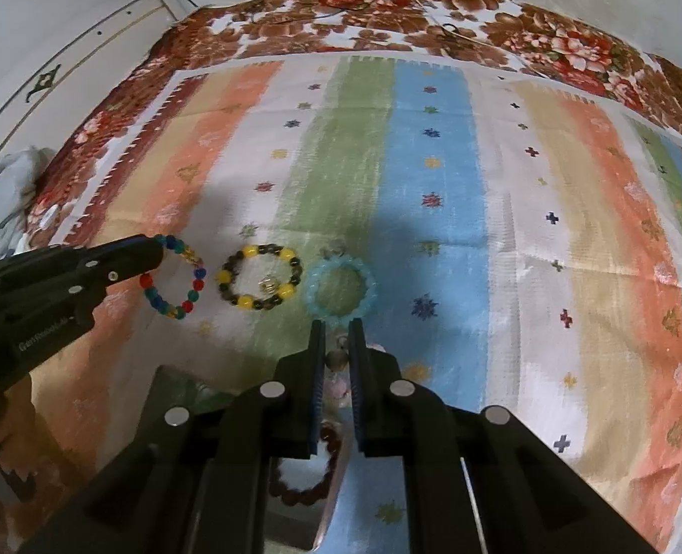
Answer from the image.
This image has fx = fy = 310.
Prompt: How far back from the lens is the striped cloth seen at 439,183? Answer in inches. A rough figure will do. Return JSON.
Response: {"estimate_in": 13}

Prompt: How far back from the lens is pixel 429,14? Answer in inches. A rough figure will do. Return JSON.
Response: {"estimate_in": 21}

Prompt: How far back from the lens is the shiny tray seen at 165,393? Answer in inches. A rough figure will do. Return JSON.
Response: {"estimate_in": 7}

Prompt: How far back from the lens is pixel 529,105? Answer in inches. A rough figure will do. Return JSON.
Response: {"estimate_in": 15}

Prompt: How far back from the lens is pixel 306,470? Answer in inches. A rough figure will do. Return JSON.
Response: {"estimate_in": 8}

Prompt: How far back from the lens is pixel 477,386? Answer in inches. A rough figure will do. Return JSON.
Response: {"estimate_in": 9}

